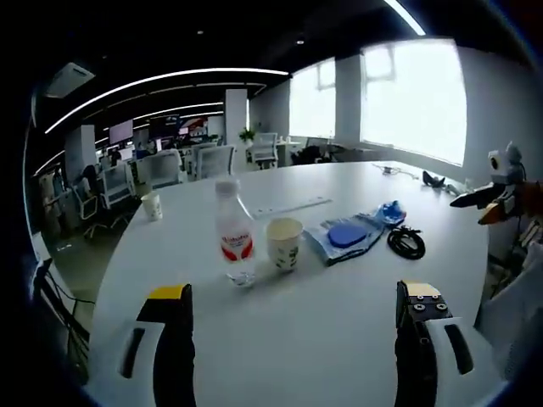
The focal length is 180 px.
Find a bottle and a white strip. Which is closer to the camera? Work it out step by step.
Bottle: pixel (234, 222), depth ≈ 22.5 cm
White strip: pixel (206, 69), depth ≈ 274.4 cm
Comparison: 22.5 < 274.4
Closer to the camera: bottle
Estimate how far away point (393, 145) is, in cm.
219.9
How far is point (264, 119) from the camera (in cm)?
551.8
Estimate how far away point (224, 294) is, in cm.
26.1
